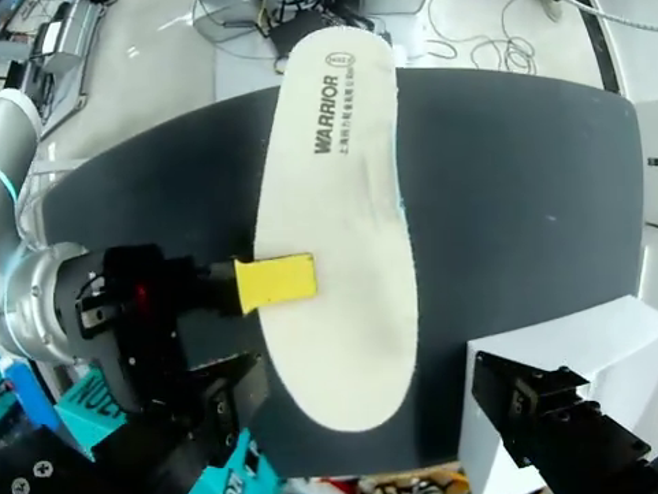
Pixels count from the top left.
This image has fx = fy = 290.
What width must the gripper clear to close on the insole seen at column 339, row 236?

about 7.9 centimeters

Find the depth of the insole seen at column 339, row 236.

about 14.4 centimeters

